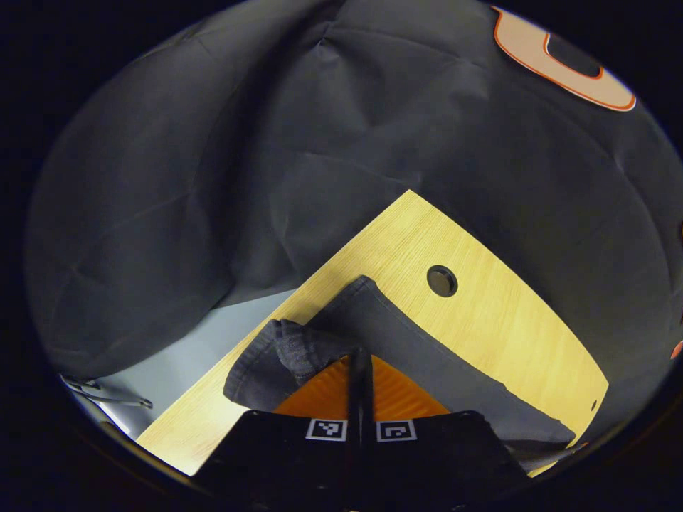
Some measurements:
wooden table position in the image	(496, 313)
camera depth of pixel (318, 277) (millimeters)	256
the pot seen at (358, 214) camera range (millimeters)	Not in view.
